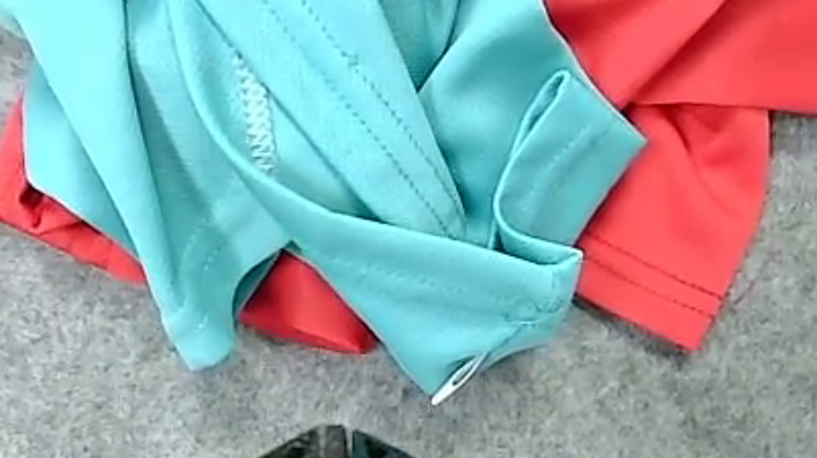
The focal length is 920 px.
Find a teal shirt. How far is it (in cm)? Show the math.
Pixel: (314, 64)
Endpoints: (83, 217), (542, 7)
Size in the image = sqrt((542 - 83)^2 + (217 - 7)^2) = 505 px
Actual size: about 12.0 cm
Distance from the camera = focal length * actual size / size in the image = 920 * 12.0 / 505 = 21.9 cm
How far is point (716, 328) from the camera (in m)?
0.271
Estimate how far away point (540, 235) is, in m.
0.240
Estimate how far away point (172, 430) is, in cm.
26.6
